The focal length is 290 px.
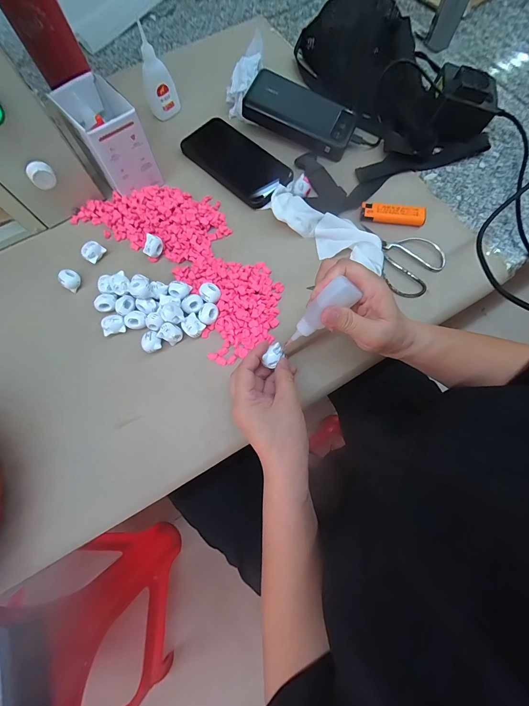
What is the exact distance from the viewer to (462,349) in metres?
0.309

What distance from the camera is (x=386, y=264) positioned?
0.365m

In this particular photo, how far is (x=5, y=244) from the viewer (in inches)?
15.16

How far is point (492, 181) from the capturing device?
409mm

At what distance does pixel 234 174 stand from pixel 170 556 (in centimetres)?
100.5

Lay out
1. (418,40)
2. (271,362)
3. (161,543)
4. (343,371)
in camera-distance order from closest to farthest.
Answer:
1. (271,362)
2. (343,371)
3. (418,40)
4. (161,543)

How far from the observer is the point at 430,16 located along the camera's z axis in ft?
1.734

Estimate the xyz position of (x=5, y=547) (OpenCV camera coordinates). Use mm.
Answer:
(-252, 189, 283)

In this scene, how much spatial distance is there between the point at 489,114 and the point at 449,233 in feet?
0.577

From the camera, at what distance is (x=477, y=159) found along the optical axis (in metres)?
0.419

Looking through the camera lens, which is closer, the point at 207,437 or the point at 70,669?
the point at 207,437

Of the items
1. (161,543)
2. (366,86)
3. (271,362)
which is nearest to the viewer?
(271,362)

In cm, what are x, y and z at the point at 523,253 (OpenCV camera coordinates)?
(33.3, -12.8, 37.4)

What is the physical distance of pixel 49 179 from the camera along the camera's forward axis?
1.096ft

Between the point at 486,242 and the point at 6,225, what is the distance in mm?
634

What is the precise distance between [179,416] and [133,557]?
0.703 m

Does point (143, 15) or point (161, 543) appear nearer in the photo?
point (143, 15)

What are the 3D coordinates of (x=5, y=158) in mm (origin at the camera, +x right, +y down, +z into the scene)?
(-284, -213, 318)

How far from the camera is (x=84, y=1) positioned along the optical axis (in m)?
0.564

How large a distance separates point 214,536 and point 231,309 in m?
0.385

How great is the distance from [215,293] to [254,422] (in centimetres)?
16.4

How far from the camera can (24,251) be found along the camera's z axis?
0.388 m
